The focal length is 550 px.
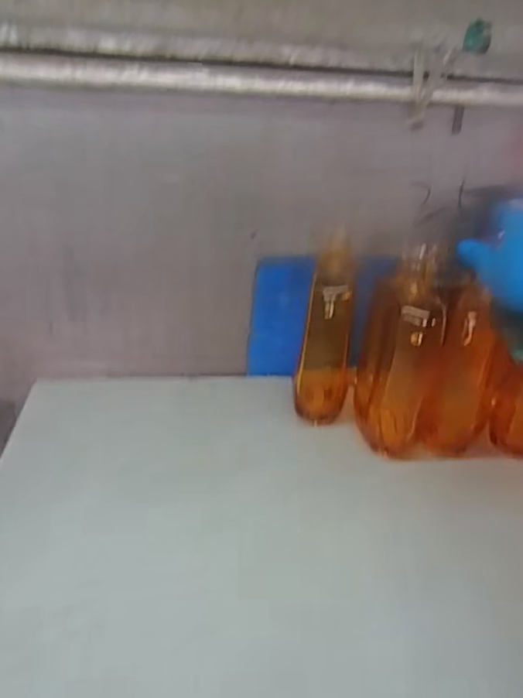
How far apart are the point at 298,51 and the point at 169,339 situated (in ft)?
1.046

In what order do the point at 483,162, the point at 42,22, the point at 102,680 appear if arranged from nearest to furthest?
the point at 102,680 → the point at 42,22 → the point at 483,162

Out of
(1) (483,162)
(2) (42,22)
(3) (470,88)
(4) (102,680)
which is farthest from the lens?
(1) (483,162)

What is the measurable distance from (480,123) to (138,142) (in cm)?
33.9

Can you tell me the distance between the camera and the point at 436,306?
474 millimetres

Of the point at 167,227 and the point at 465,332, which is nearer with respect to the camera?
the point at 465,332

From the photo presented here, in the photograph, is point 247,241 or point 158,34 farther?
point 247,241

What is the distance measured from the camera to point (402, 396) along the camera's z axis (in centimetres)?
51.2

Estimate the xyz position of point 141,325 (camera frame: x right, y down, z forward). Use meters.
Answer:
(-0.134, -0.026, 0.612)

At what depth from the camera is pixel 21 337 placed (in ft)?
1.926

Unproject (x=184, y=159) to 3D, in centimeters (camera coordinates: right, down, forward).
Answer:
(-7.5, -18.4, 53.5)

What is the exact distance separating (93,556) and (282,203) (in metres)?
0.377

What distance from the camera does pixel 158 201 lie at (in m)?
0.555

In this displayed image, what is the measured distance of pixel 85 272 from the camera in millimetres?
571

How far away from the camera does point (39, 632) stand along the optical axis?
13.52 inches

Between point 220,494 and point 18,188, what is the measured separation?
339 millimetres

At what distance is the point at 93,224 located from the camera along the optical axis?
1.802ft

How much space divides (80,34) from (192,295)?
0.263 metres

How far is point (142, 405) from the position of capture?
21.36 inches

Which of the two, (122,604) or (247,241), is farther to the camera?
(247,241)

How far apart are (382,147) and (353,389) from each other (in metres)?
0.247

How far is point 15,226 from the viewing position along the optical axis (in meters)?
0.535

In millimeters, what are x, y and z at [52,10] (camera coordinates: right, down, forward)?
(-175, -283, 460)
